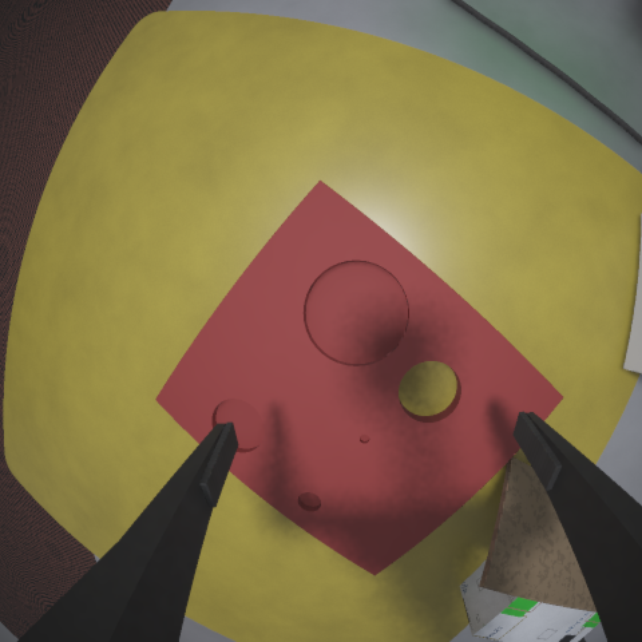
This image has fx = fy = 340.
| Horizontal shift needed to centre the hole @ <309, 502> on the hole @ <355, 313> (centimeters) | 10.2 |
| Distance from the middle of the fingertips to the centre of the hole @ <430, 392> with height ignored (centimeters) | 2.4 |
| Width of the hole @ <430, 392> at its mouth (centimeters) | 3.0 |
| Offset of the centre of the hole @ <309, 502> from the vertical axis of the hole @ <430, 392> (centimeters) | 8.6 |
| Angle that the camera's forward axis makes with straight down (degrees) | 10 |
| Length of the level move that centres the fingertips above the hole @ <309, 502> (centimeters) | 7.1 |
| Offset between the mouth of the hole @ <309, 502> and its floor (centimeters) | 0.5 |
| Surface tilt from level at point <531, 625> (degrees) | 0 |
